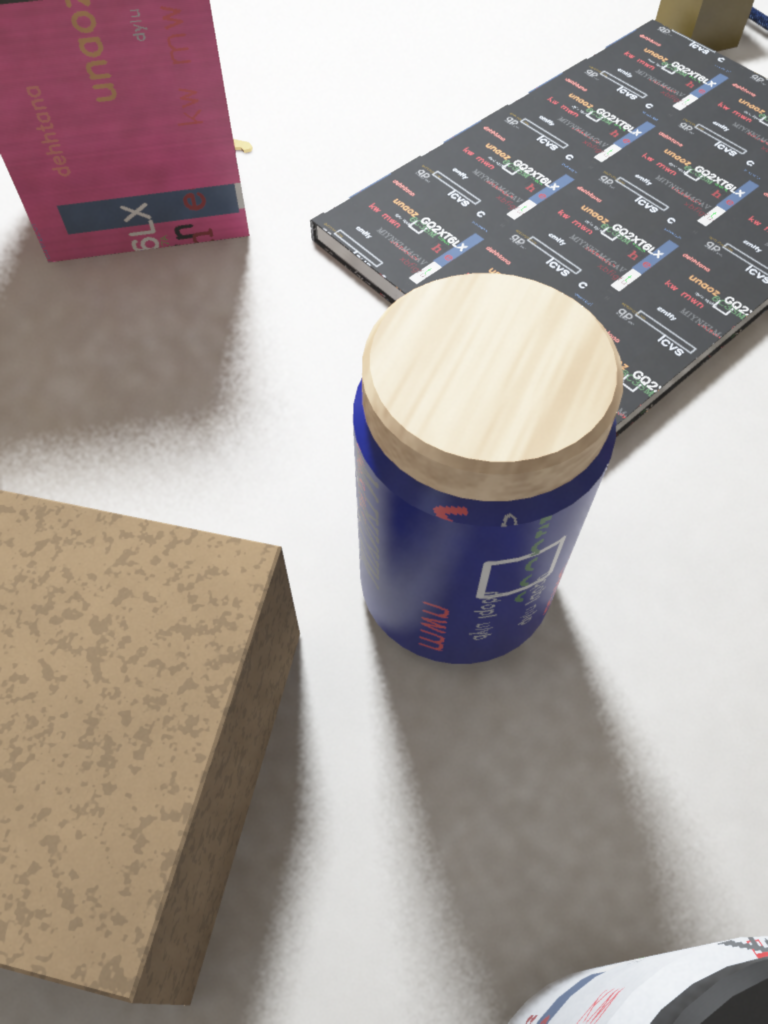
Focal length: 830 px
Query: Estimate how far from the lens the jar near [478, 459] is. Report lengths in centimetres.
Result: 18.0
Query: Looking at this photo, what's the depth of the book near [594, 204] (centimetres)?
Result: 37.9
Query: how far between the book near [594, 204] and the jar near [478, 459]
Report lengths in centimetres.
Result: 24.8
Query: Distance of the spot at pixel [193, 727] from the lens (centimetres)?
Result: 20.2
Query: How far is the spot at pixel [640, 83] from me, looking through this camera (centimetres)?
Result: 42.7
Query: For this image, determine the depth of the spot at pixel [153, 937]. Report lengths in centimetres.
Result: 18.0
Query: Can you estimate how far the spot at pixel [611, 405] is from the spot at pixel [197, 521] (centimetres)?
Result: 17.1
